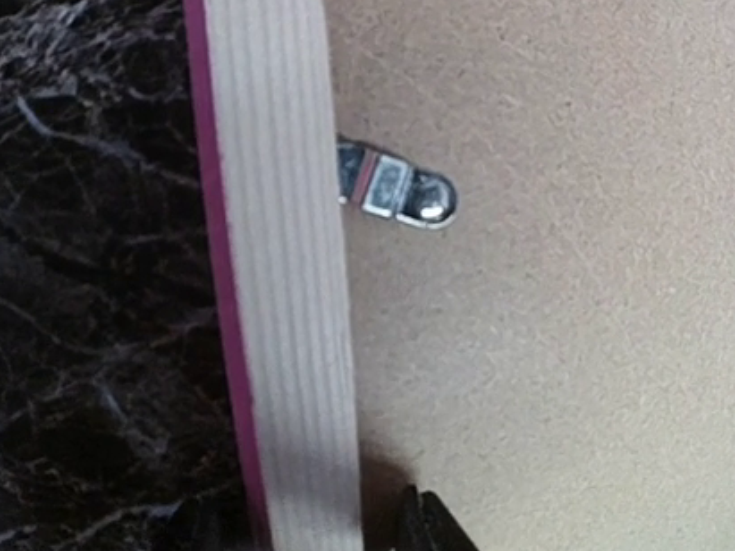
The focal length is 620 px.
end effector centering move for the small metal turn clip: 1.0 cm right / 5.3 cm up
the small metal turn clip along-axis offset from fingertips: 1.9 cm
